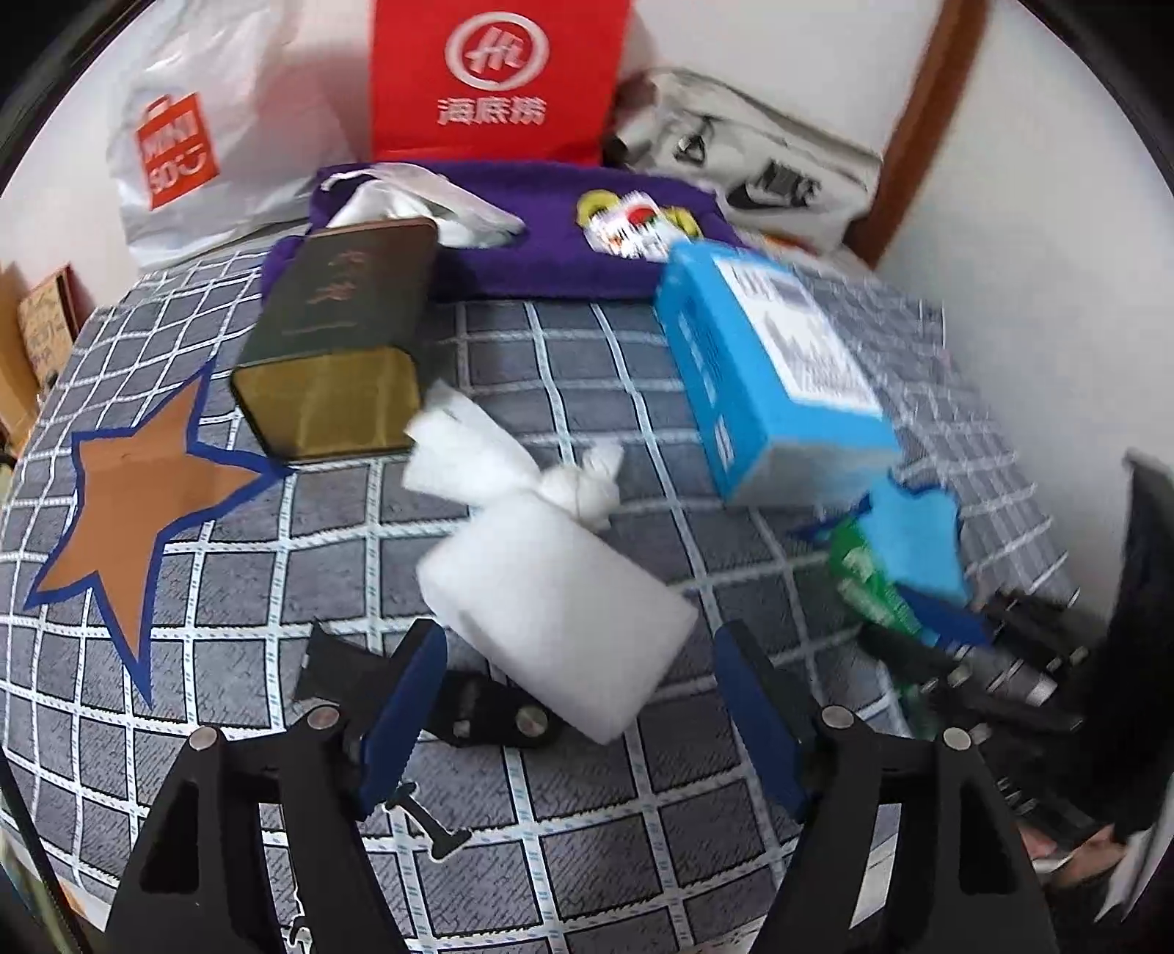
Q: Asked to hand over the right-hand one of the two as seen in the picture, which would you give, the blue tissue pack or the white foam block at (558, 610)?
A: the blue tissue pack
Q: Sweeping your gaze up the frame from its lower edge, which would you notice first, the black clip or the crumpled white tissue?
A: the black clip
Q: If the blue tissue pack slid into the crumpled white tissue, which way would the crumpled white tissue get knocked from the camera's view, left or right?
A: left
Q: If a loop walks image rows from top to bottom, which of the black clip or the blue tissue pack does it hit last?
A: the black clip
